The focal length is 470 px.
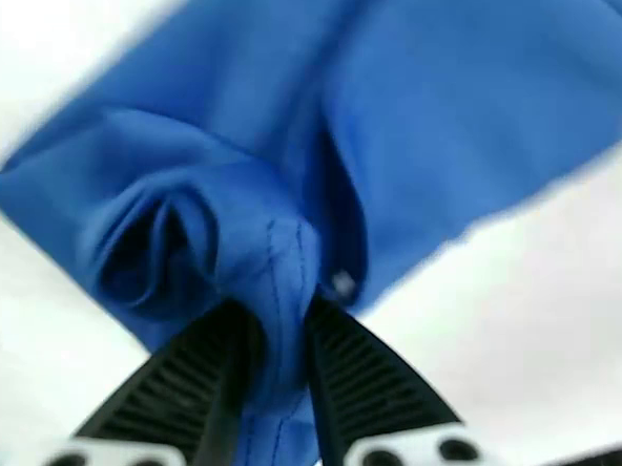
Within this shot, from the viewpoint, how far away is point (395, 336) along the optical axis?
0.199m

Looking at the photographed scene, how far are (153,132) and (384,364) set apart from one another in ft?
0.313

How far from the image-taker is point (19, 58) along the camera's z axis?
0.141 meters

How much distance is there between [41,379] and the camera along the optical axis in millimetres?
206

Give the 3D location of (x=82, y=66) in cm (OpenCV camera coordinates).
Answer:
(-6.9, -5.0, 14.2)

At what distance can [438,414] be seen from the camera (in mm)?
84

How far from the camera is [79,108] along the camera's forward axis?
0.145m

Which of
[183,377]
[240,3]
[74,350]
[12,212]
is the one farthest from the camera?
[74,350]

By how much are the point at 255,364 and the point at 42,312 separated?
4.52 inches

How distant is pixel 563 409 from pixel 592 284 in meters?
0.072

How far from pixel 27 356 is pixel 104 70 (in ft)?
0.425

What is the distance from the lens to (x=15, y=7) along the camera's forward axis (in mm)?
134

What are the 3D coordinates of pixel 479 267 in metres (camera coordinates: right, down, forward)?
(0.064, 0.013, 0.182)

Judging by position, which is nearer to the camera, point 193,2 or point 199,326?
point 199,326

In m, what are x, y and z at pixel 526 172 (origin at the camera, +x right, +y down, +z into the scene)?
(0.070, -0.020, 0.156)

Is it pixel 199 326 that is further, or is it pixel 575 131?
pixel 575 131

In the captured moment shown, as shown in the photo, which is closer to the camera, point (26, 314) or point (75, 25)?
point (75, 25)

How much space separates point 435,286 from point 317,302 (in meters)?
0.078

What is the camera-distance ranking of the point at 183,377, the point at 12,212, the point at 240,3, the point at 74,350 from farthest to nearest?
the point at 74,350 → the point at 12,212 → the point at 240,3 → the point at 183,377

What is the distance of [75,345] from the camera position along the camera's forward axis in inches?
7.76

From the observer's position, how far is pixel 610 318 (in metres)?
0.195

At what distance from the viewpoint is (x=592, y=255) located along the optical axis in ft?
0.589

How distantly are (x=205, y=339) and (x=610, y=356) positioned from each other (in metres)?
0.184
